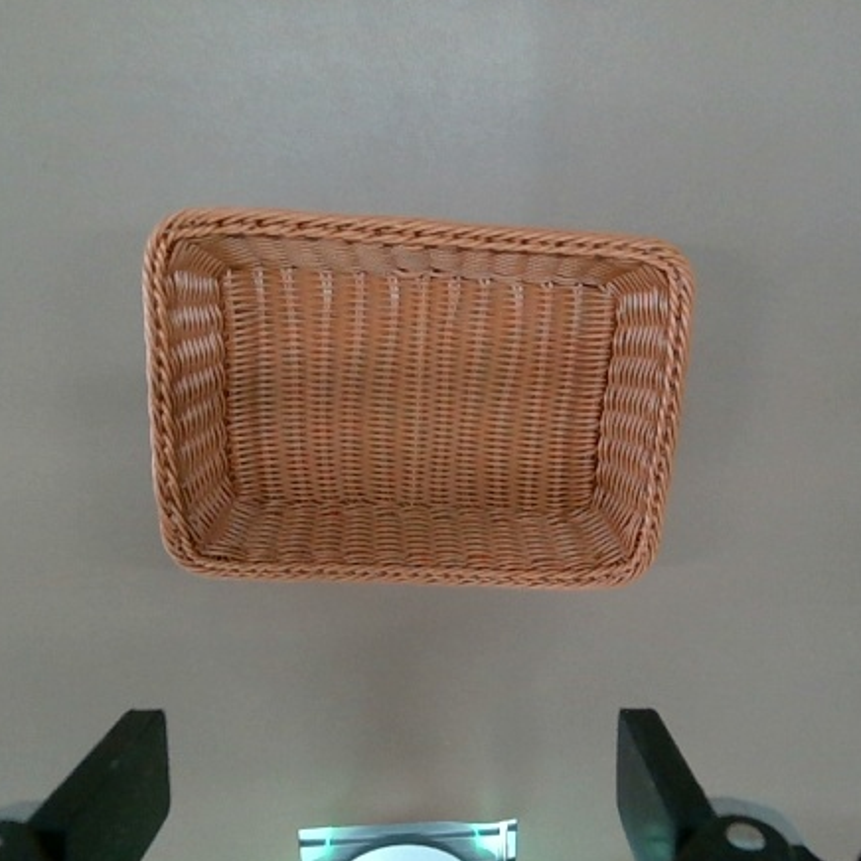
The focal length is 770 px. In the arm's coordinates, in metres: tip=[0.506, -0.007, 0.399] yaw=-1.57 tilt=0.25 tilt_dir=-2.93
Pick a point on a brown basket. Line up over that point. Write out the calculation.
Brown basket: at (419, 232)
Spot straight below the gripper: (396, 341)
Gap right in the picture ≈ 0.017 m
Gap up in the picture ≈ 0.079 m
Picture right, in the arm's axes = (cos(yaw), sin(yaw)) = (cos(-1.57), sin(-1.57)) = (0.001, -1.000)
Picture up, in the arm's axes = (-sin(yaw), cos(yaw)) = (1.000, 0.001)
Move = gap right × picture right + gap up × picture up = 0.017 × (0.001, -1.000) + 0.079 × (1.000, 0.001) = (0.079, -0.017) m
Goal = tip + move = (0.506, -0.007) + (0.079, -0.017) = (0.585, -0.024) m
Distance to move = √(0.079² + (-0.017)²) = 0.081 m
Lined up already (within 0.02 m)? 0.081 ≥ 0.02, so no
